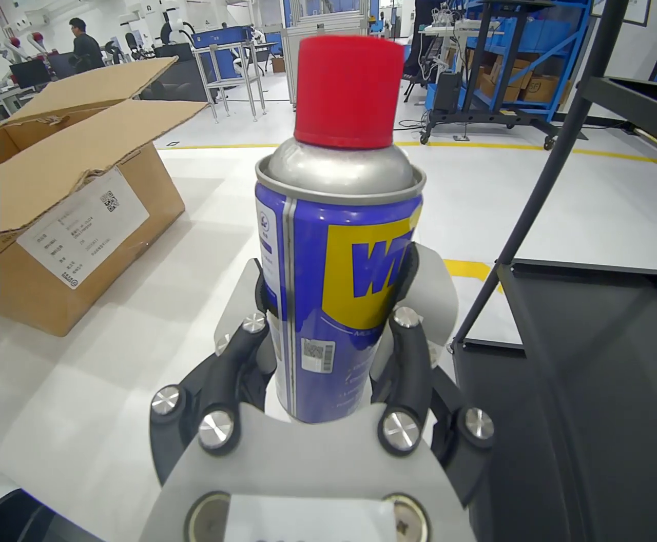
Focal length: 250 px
How far off is the red plastic cap at (349, 92) from whoever took this picture?
6 cm
How far back from the lens is the point at (88, 284)?
26 cm
Which of these two is further from the camera: the point at (312, 324), the point at (553, 120)?
the point at (553, 120)
Is the point at (332, 144) nearer the camera than the point at (419, 12), or is it the reverse?
the point at (332, 144)
